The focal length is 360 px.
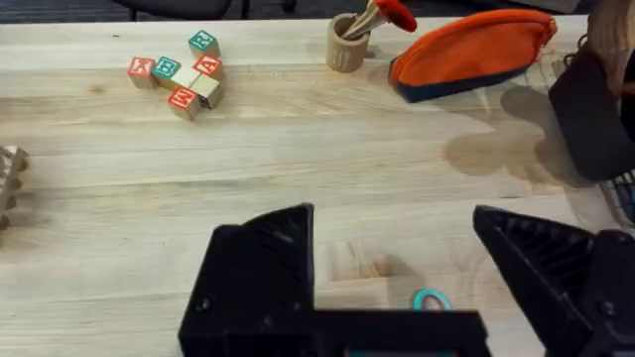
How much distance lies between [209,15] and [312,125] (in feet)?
2.52

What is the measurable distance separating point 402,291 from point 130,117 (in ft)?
1.40

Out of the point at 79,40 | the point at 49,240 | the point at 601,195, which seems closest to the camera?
the point at 49,240

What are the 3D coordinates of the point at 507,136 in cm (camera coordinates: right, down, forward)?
(27.7, -6.6, 51.9)

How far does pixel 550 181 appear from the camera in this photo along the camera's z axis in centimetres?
49.5

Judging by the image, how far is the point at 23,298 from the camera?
40.8 centimetres

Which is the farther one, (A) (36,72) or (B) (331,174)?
(A) (36,72)

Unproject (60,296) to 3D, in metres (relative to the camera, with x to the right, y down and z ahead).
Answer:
(-0.290, 0.130, 0.411)

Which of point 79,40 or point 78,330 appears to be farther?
point 79,40

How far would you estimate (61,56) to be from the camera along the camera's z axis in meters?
0.53

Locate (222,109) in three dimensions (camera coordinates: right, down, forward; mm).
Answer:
(-130, -103, 513)

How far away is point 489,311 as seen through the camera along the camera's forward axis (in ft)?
1.40

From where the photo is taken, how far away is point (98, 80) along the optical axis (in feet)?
1.71

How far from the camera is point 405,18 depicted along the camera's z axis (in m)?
0.46

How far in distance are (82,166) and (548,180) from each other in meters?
0.62

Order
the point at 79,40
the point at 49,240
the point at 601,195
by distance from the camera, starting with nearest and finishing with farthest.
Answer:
the point at 49,240 → the point at 601,195 → the point at 79,40

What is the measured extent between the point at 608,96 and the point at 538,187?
138 mm

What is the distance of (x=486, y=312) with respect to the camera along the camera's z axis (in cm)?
42.7

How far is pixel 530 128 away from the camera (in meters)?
0.53

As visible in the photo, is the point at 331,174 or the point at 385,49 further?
the point at 385,49

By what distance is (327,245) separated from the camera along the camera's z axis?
44.7 cm

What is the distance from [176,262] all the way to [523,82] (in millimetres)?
561

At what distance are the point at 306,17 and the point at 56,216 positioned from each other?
143.0cm
